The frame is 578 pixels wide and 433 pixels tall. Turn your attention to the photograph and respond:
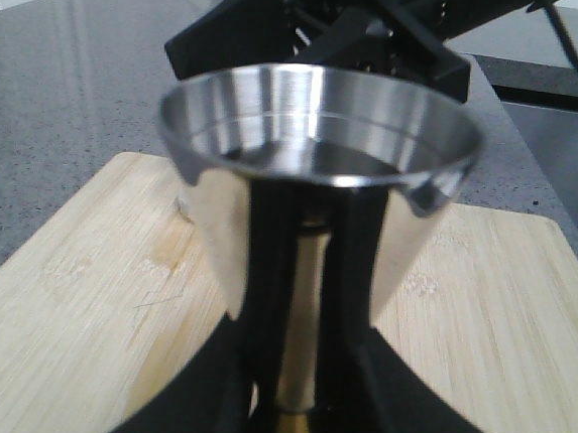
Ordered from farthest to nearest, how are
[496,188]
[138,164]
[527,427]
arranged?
[496,188]
[138,164]
[527,427]

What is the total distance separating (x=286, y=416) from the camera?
0.089 metres

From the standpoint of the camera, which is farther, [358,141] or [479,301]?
[479,301]

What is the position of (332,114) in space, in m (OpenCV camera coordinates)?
(0.008, -0.018, 0.088)

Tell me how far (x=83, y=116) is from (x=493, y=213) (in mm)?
319

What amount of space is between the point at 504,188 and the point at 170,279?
0.860 ft

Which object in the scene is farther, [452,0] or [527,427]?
[452,0]

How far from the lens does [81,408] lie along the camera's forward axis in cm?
17.2

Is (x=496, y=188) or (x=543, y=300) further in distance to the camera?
(x=496, y=188)

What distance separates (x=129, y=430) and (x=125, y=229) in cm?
20.0

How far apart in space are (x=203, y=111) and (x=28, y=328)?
0.158m

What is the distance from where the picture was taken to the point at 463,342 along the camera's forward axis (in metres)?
0.213

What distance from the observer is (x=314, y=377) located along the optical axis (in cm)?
7.9

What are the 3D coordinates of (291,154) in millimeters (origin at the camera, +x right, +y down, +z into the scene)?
(0, -11, 88)

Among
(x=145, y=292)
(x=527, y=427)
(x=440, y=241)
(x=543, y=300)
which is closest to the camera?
(x=527, y=427)

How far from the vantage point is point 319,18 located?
251 millimetres

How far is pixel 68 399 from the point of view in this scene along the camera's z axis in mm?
174

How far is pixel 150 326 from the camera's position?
204 mm

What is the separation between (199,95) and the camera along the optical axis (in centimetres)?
7.8

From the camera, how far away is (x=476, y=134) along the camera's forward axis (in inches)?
2.65

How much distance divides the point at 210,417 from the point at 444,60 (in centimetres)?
16.3

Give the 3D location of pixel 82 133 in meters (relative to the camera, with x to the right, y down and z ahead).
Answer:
(-0.157, -0.063, 0.379)

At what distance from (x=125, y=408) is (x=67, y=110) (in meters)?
0.309
